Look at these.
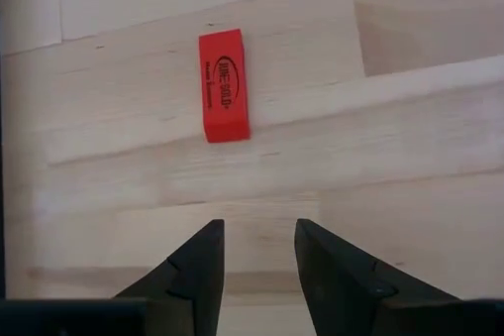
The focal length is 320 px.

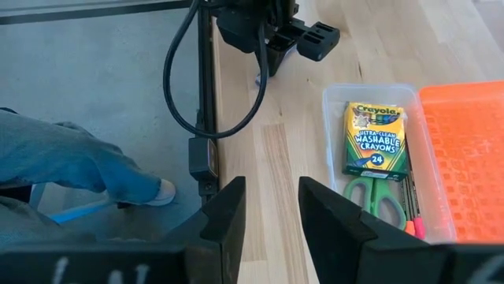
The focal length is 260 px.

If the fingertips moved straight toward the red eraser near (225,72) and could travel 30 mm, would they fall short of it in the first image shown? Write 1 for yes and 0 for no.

1

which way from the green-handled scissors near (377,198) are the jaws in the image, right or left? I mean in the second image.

Left

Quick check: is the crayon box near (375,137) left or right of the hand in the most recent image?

Right

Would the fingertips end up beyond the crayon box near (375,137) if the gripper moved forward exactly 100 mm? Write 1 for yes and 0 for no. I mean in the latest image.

0

